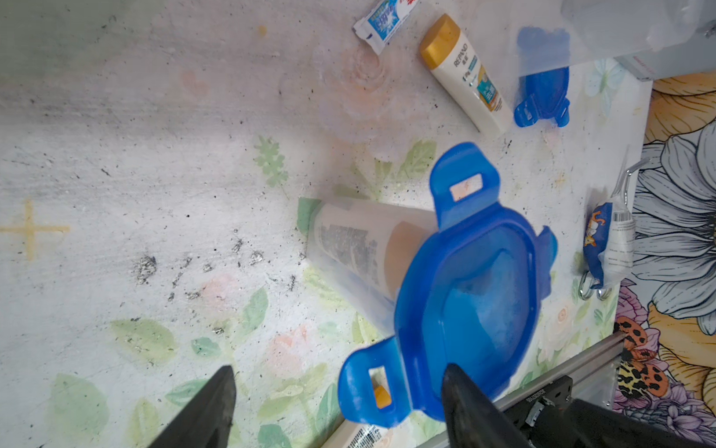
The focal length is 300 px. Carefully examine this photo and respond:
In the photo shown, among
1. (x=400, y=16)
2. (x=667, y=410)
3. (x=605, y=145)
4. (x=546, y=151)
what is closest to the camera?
(x=400, y=16)

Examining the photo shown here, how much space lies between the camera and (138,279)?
0.18m

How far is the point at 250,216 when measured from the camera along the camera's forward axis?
21.4 centimetres

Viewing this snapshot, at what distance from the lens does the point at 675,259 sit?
0.57 metres

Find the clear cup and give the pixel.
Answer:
[364, 253]

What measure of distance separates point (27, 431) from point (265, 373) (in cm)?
14.1

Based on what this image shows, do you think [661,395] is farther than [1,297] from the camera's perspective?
Yes

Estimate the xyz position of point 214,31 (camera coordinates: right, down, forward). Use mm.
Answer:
(-93, -117, 184)

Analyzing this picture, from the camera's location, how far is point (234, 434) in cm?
23.6

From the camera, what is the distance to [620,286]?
0.64 m

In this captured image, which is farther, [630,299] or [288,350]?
[630,299]

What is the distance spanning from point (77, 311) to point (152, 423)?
0.09 m

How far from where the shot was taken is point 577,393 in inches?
22.13

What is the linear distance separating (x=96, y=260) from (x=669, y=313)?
0.85 metres

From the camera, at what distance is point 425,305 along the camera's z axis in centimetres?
11.3

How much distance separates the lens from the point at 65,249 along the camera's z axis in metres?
0.16

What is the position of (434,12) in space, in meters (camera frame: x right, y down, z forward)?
(0.070, -0.182, 0.272)

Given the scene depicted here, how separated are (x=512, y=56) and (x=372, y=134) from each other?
0.622 ft
